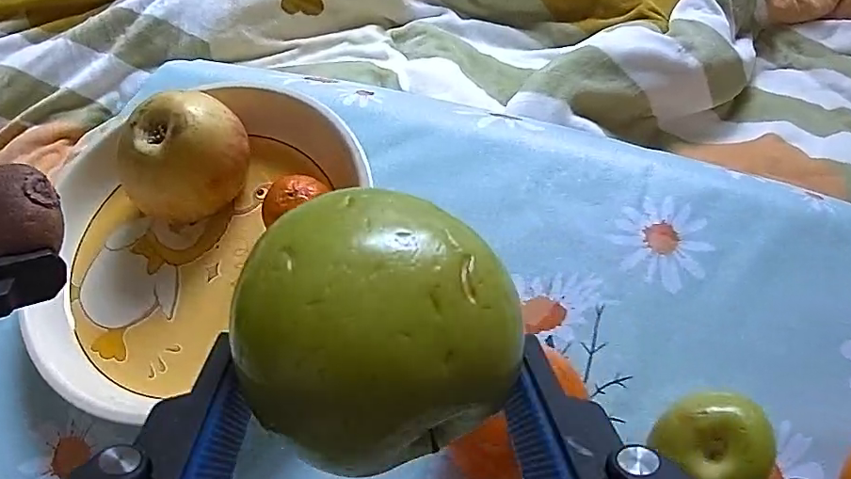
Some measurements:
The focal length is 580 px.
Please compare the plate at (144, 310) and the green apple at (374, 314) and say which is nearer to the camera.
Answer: The green apple.
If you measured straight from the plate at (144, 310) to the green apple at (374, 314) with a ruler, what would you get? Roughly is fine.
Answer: 235 mm.
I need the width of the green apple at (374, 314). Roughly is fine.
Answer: 48 mm.
